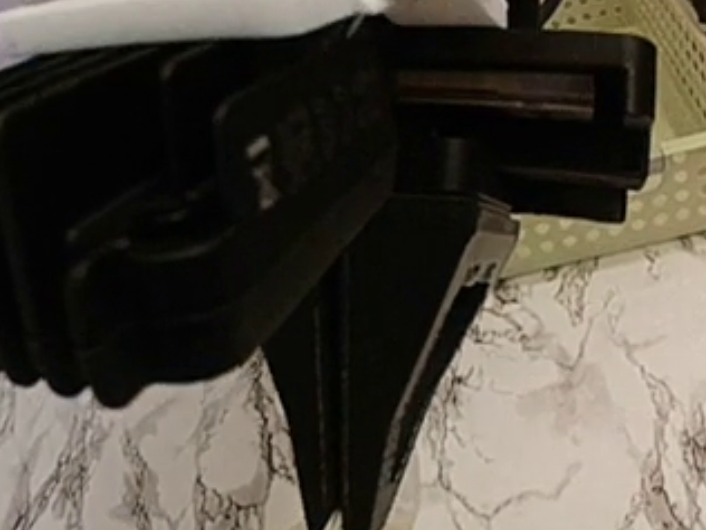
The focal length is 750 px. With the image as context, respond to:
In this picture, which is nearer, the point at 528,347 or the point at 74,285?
the point at 74,285

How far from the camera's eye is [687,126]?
50.7 centimetres

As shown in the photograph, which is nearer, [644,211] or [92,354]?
[92,354]

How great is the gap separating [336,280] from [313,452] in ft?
0.118

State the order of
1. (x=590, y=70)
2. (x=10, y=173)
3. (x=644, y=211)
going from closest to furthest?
(x=10, y=173) < (x=590, y=70) < (x=644, y=211)

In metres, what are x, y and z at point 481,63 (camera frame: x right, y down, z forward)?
(0.021, -0.032, 0.116)

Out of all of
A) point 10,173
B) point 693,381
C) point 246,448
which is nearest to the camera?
point 10,173

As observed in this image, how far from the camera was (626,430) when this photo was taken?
37.0 centimetres

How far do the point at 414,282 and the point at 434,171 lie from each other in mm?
19

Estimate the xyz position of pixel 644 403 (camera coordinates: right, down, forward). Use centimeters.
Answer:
(15.6, 7.1, 37.7)

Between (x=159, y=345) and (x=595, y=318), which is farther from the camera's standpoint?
(x=595, y=318)

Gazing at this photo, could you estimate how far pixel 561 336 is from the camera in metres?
0.429

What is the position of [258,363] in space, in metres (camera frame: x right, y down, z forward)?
(-0.064, 0.066, 0.504)

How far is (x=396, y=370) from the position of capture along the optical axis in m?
0.131

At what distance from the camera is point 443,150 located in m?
0.119

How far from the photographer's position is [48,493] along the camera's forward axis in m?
0.490

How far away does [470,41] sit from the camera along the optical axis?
0.383 ft

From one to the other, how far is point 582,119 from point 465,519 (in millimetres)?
294

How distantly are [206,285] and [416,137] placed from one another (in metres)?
0.066

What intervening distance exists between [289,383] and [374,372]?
0.68 inches

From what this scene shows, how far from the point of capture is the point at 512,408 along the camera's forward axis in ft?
1.334

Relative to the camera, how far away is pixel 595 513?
345mm

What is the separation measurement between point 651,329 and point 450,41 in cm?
33.6
